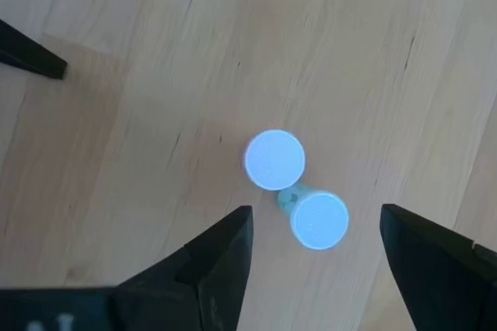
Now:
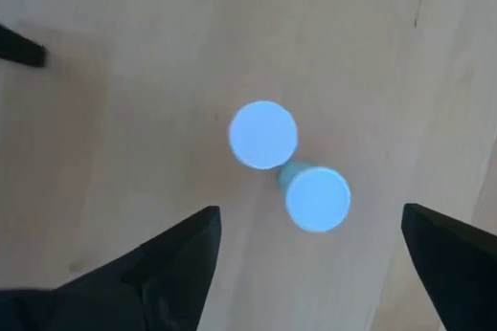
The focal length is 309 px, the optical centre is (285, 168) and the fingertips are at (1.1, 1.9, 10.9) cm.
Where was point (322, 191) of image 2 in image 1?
[325, 214]
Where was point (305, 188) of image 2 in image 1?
[310, 210]
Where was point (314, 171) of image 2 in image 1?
[318, 195]
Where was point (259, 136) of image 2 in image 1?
[271, 161]
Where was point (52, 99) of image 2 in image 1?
[67, 111]
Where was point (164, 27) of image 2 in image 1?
[181, 51]
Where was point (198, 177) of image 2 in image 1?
[200, 192]
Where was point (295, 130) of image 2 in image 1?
[303, 158]
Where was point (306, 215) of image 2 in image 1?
[309, 235]
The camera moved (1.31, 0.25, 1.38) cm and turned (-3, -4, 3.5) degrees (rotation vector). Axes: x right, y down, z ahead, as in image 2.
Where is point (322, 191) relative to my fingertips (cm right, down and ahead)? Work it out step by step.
In image 1: (325, 214)
Lens distortion: small
With the camera's turn undone = (325, 214) rotated by (3, 4, -3.5) degrees = (349, 195)
Shift in x = 349 - 322 = 27 px
Pixels from centre = 349 - 285 = 64 px
Depth = (focal length * move right - pixels from centre * move ahead) / shift = (309 * 1.31 - 64 * 1.38) / 27 = (404.79 - 88.32) / 27 = 316.47 / 27 = 11.7 cm
Right of the camera = (x - centre x) * depth / focal length = (322 - 285) * 11.7 / 309 = 1.4 cm
Down from the camera = (y - centre y) * depth / focal length = (191 - 168) * 11.7 / 309 = 0.9 cm
From the fingertips = (right, down, depth) - fingertips = (1.4, 0.9, 11.7) - (1.1, 1.9, 10.9) = (0.3, -1.0, 0.8) cm
Would the fingertips close on that exact spot? maybe
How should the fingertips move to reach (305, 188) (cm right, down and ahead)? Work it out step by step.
In image 1: (310, 210)
Lens distortion: small
With the camera's turn undone = (310, 210) rotated by (3, 4, -3.5) degrees = (334, 192)
Shift in x = 334 - 305 = 29 px
Pixels from centre = 334 - 285 = 49 px
Depth = (focal length * move right - pixels from centre * move ahead) / shift = (309 * 1.31 - 49 * 1.38) / 29 = (404.79 - 67.62) / 29 = 337.17 / 29 = 11.6 cm
Right of the camera = (x - centre x) * depth / focal length = (305 - 285) * 11.6 / 309 = 0.8 cm
Down from the camera = (y - centre y) * depth / focal length = (188 - 168) * 11.6 / 309 = 0.8 cm
From the fingertips = (right, down, depth) - fingertips = (0.8, 0.8, 11.6) - (1.1, 1.9, 10.9) = (-0.3, -1.1, 0.7) cm
Would the fingertips close on that exact spot? maybe
